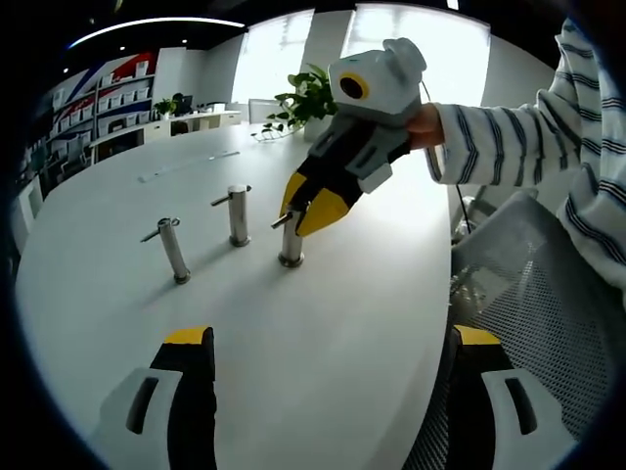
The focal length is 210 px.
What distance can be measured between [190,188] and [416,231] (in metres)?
0.407

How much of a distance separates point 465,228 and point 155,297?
1.418 meters

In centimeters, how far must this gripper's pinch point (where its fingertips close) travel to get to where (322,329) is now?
4.7

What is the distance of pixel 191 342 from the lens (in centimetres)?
7.1

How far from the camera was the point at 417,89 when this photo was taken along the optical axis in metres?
0.136

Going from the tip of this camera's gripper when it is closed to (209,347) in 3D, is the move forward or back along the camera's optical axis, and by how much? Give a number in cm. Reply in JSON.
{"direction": "back", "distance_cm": 3.8}

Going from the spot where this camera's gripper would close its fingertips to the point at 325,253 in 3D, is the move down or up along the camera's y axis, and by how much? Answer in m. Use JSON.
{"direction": "up", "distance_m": 0.042}

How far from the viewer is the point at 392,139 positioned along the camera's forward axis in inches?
6.45

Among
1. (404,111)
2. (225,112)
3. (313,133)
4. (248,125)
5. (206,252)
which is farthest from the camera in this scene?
(225,112)

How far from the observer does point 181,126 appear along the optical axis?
105.95 inches

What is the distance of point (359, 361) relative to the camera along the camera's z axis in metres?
0.139

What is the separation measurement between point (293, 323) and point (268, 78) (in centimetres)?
388.1

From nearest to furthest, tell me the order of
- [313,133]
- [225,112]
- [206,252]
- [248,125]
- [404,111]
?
[404,111]
[206,252]
[313,133]
[248,125]
[225,112]

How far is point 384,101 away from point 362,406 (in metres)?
0.233

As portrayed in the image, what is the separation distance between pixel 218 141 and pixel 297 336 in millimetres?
752

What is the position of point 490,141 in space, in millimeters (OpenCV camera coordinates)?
(189, -113, 164)

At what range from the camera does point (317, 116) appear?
2.289ft

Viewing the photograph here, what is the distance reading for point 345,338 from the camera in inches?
6.11

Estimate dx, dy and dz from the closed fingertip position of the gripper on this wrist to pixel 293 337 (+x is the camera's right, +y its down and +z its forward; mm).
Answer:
(-30, 19, 32)

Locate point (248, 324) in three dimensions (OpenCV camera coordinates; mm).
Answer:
(-63, 69, 148)

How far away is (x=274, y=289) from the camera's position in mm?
182

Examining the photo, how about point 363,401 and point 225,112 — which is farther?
point 225,112

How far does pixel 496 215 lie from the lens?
0.783 ft

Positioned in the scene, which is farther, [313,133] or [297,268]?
[313,133]

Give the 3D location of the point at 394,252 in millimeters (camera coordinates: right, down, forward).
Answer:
(90, 18, 268)

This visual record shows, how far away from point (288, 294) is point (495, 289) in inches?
10.40

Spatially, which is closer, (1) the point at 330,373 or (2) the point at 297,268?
(1) the point at 330,373
